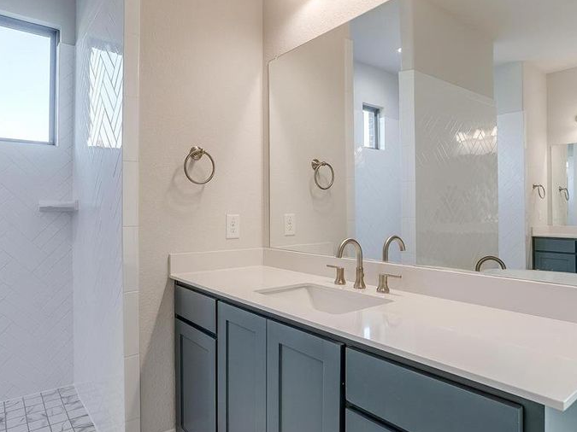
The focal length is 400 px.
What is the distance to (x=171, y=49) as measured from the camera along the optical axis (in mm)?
1870

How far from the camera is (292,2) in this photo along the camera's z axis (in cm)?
207

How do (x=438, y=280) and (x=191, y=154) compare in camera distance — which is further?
(x=191, y=154)

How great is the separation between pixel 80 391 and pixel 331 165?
206 cm

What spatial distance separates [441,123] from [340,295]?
0.75 metres

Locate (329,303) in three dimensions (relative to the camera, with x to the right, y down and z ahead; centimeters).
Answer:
(17, 36, 166)

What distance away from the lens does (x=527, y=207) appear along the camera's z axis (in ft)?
4.48

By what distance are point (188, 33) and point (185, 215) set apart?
89cm

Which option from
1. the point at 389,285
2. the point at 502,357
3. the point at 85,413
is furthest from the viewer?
the point at 85,413

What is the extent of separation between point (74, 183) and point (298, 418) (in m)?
2.11

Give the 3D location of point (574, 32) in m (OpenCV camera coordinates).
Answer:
(0.83, -0.53, 1.25)

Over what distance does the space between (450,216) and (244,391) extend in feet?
3.20

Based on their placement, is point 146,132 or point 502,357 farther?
point 146,132

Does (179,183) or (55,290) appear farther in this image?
(55,290)

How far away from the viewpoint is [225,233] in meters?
2.06

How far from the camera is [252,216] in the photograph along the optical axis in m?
2.18

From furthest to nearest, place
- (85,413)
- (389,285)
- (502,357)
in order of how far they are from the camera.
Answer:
1. (85,413)
2. (389,285)
3. (502,357)

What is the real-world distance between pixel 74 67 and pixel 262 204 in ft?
5.28

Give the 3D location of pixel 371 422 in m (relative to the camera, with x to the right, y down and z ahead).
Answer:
(0.20, 0.50, 0.98)

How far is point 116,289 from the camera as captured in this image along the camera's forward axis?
5.77 ft

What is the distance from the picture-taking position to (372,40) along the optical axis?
67.8 inches

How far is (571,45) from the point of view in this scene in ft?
4.11

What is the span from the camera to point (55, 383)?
248 centimetres
